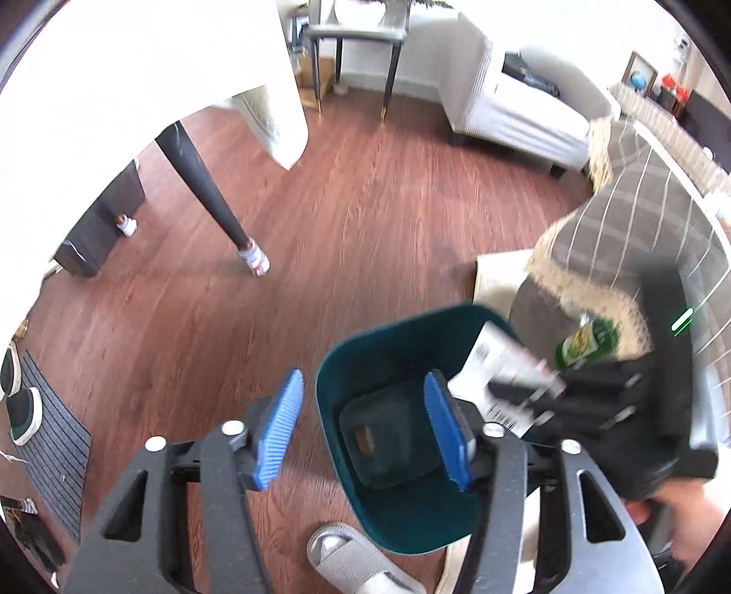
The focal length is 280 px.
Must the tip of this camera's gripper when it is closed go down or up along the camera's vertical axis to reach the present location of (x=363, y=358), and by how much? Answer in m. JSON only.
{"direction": "down", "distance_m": 0.032}

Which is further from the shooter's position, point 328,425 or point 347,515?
point 347,515

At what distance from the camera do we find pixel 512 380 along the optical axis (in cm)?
17.5

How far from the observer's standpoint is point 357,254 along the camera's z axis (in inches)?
26.31

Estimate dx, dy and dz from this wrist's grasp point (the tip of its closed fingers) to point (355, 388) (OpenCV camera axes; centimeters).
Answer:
(-1.3, 10.7, 32.3)

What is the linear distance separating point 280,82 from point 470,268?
23.47 inches

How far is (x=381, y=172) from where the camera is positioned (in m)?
0.844

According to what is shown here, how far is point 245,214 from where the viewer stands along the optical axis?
71.0 centimetres

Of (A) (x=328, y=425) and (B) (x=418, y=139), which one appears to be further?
(B) (x=418, y=139)

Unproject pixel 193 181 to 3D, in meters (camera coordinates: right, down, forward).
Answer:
(-0.258, -0.185, 0.342)

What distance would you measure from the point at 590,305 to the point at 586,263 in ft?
0.184

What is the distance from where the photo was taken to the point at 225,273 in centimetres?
61.2

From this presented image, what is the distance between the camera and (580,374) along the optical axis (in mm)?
146

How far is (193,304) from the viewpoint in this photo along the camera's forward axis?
56.6 cm

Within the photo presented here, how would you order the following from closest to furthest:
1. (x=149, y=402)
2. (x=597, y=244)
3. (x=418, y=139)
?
(x=597, y=244), (x=149, y=402), (x=418, y=139)

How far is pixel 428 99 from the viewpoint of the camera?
1.271 m

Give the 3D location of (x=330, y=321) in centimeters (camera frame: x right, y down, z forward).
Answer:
(-6.8, 3.9, 57.9)

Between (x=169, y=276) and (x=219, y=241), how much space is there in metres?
0.165

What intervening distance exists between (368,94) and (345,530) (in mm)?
1753

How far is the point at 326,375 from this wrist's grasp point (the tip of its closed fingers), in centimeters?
15.0

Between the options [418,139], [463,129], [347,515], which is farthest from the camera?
[418,139]

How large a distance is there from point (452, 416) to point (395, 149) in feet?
3.429

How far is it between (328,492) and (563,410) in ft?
1.458

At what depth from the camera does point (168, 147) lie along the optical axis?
0.271 metres

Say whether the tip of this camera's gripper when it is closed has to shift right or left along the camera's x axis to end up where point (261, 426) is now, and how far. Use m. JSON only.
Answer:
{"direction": "left", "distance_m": 0.033}

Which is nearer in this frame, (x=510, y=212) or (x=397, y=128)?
(x=510, y=212)

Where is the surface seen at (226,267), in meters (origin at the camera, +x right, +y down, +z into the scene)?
(-0.329, -0.084, 0.619)
